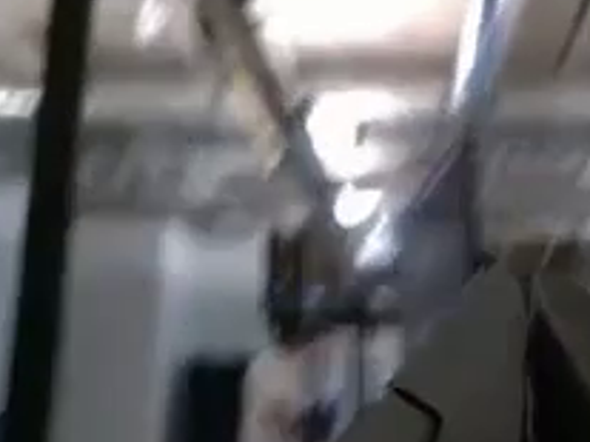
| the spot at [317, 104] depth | 4.48 meters |
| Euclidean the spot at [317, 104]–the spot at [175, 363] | 1.81 meters |
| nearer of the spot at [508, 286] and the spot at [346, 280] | The spot at [508, 286] |
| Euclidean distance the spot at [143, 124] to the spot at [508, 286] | 4.96 meters |
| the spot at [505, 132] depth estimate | 4.77 meters |
